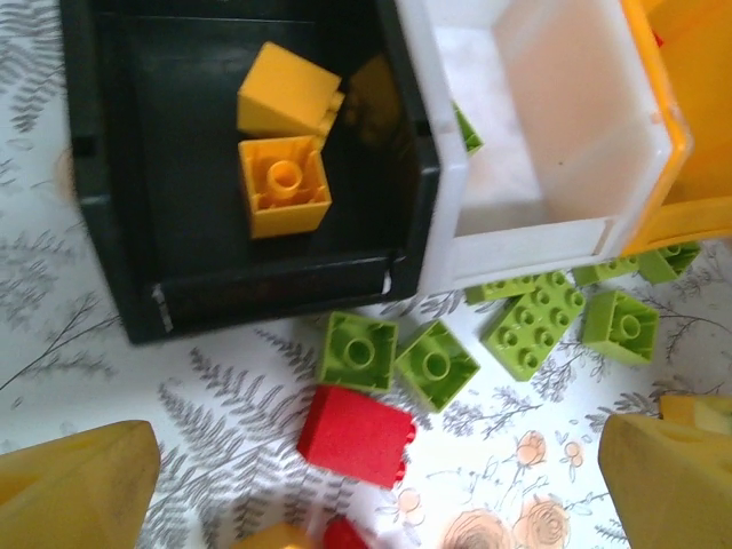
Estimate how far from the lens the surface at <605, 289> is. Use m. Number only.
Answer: 0.274
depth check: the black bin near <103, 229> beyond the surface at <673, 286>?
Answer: No
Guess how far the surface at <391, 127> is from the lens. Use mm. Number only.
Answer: 180
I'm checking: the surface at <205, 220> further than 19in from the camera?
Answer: No
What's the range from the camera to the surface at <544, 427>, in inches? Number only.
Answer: 9.5
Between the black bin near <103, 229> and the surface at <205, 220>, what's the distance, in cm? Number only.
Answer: 7.8
